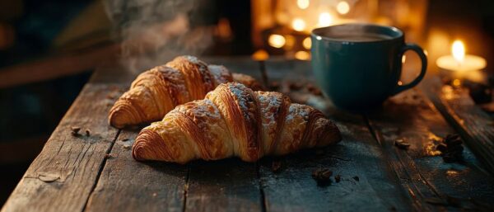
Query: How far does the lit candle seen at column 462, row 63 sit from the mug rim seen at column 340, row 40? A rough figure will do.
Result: roughly 334 mm
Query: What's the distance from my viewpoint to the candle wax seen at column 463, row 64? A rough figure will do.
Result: roughly 990 mm
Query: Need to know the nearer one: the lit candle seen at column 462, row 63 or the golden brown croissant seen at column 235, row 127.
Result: the golden brown croissant
